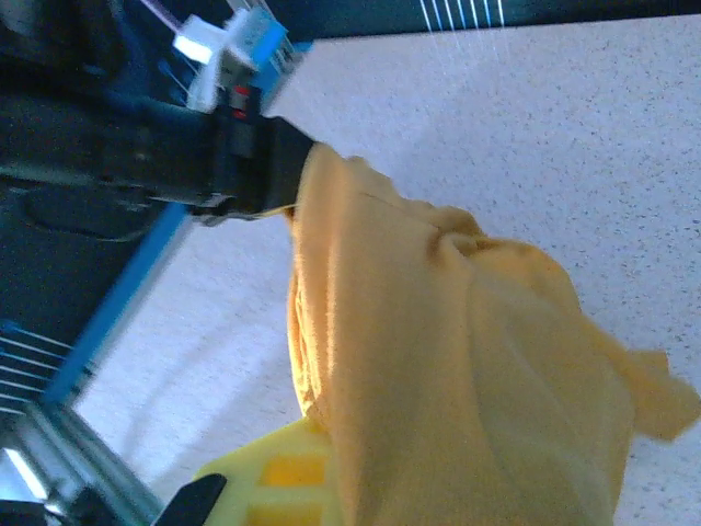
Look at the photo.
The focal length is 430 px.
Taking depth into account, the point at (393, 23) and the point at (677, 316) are 55.9 centimeters apart.
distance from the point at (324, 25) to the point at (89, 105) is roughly 62.2 centimeters
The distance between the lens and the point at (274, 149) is 26.0 centimeters.
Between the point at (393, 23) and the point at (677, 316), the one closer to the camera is the point at (677, 316).
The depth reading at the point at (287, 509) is 6.1 centimeters.
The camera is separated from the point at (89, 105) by 21.0 centimeters.
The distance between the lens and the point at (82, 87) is 20.9 centimeters.
